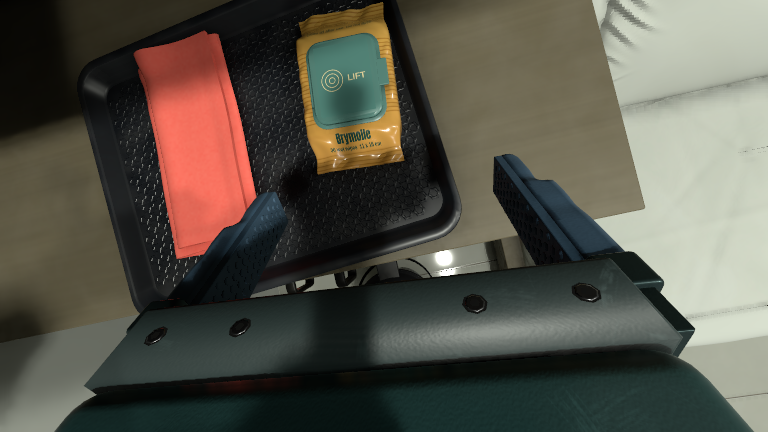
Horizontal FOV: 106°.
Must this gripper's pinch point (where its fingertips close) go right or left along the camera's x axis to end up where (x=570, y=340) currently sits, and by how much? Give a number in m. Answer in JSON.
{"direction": "right", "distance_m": 0.031}

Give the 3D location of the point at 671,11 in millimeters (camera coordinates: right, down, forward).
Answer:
(433, -308, 441)

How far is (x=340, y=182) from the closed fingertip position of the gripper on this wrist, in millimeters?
153

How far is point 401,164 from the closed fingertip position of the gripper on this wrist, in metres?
0.143

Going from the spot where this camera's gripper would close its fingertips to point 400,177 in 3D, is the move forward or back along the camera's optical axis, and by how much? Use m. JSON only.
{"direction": "forward", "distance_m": 0.137}

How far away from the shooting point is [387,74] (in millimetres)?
258

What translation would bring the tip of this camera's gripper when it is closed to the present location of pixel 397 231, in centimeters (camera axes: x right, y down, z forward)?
(1.4, 2.8, 13.4)

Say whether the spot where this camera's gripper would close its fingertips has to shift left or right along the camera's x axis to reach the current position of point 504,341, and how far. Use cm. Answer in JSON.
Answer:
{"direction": "right", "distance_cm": 2.1}

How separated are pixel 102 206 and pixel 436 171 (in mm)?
376

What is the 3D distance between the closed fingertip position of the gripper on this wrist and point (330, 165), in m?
0.144

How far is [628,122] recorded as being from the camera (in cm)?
60.5

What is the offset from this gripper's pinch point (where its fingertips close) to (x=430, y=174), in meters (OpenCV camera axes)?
(0.046, -0.028, 0.133)

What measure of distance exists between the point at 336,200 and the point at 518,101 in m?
0.201

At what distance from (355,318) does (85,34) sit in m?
0.496

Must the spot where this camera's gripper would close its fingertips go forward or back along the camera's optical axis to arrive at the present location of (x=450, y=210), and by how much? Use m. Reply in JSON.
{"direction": "forward", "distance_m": 0.117}

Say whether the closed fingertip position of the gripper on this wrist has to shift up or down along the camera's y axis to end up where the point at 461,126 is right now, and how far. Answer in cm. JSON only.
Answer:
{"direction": "up", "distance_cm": 7.5}

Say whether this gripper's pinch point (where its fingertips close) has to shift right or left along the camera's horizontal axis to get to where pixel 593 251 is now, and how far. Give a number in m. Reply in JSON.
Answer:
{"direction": "right", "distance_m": 0.057}

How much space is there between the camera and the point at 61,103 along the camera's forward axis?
13.44 inches

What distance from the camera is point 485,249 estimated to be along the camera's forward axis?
1.080m

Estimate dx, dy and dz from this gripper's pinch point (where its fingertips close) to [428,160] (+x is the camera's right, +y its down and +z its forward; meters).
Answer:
(0.044, -0.041, 0.134)
